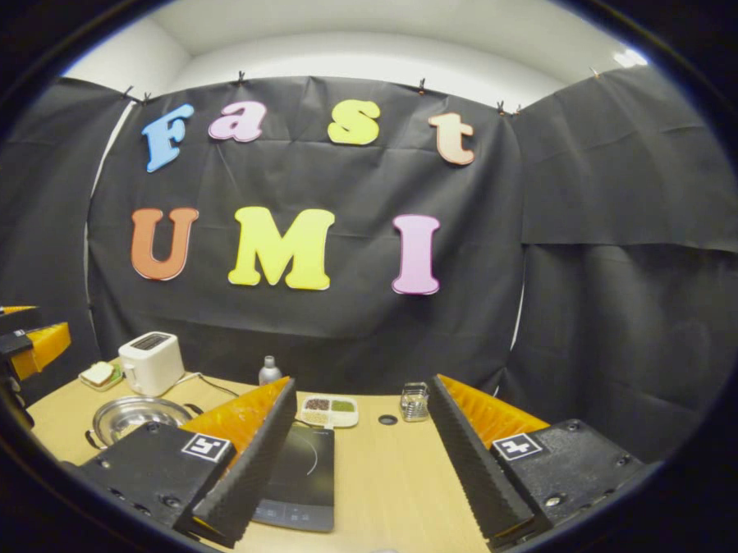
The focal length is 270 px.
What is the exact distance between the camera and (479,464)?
0.06 metres

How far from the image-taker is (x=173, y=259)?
2.562ft

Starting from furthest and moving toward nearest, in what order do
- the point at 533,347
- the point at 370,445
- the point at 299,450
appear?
the point at 533,347
the point at 370,445
the point at 299,450

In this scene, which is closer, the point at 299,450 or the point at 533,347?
the point at 299,450

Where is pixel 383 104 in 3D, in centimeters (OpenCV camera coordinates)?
(7.2, -83.6, 90.4)

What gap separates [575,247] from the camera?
643 mm

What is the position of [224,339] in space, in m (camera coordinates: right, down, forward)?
(-0.517, 0.255, 0.824)

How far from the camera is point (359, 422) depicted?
2.021 feet

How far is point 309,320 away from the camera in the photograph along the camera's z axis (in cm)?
87.0

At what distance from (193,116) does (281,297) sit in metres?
1.03

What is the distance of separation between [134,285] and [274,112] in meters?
0.99

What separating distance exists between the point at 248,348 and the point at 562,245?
3.798ft

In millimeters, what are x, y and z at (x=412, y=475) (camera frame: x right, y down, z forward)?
(100, 481, 404)

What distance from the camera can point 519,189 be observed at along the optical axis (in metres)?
0.91

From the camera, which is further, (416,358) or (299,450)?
(416,358)

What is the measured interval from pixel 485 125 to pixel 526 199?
442 mm

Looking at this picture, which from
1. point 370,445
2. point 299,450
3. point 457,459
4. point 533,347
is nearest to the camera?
point 457,459

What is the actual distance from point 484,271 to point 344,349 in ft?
1.94

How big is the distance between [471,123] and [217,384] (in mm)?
1554

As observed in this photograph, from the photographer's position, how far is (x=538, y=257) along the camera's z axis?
81.5cm

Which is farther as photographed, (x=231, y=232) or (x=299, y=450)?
(x=231, y=232)

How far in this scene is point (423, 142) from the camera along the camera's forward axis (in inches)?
36.03

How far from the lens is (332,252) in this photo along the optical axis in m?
0.89
